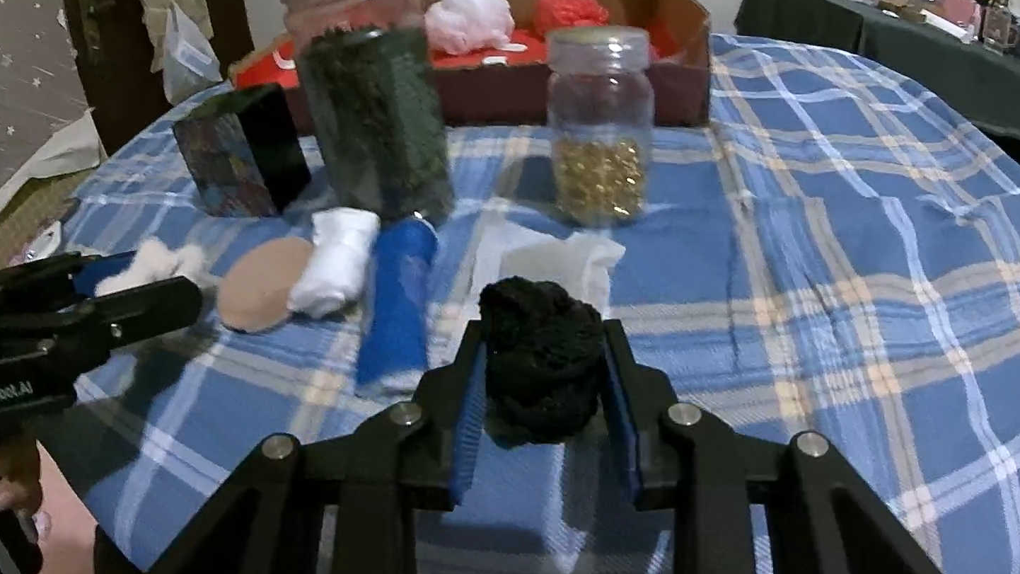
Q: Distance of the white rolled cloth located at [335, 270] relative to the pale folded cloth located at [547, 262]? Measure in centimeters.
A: 7.9
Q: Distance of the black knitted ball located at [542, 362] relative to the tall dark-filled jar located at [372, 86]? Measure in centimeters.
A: 11.3
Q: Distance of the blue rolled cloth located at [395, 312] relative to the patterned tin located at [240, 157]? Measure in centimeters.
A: 13.9
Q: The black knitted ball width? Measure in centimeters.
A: 2.9
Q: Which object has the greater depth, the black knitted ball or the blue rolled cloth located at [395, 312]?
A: blue rolled cloth
